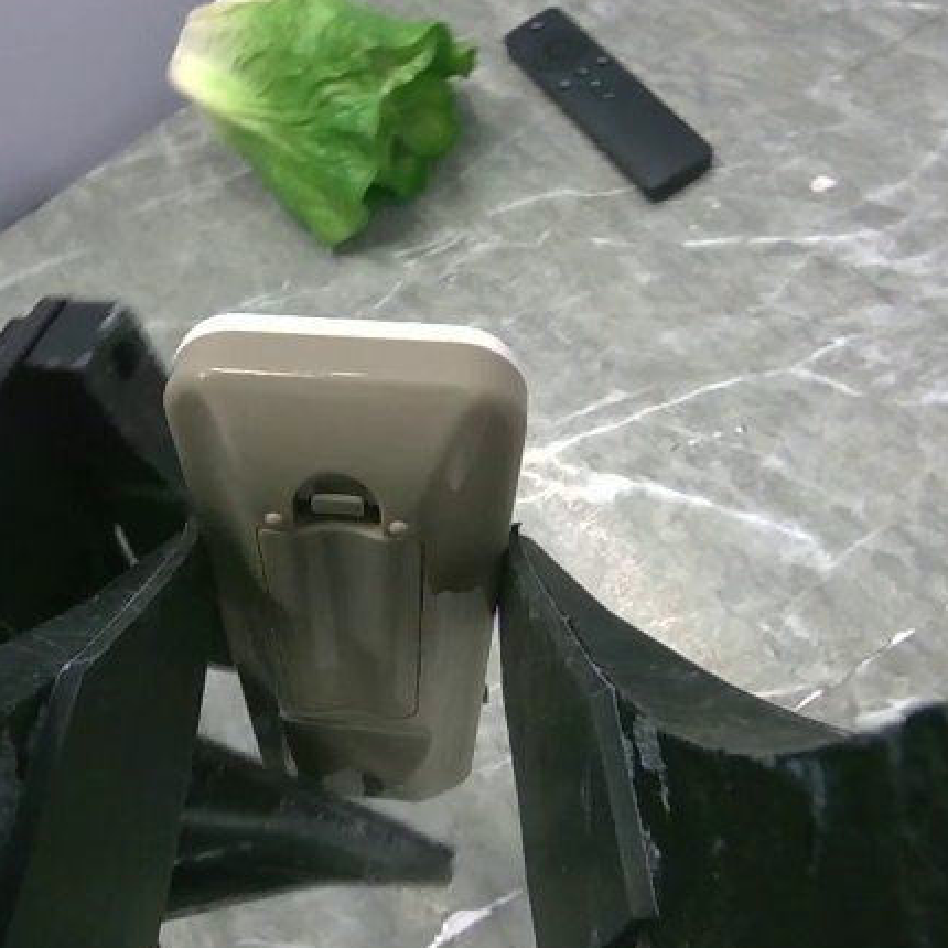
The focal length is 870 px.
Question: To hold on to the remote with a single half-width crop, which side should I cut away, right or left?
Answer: left

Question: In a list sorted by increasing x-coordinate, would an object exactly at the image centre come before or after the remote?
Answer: before

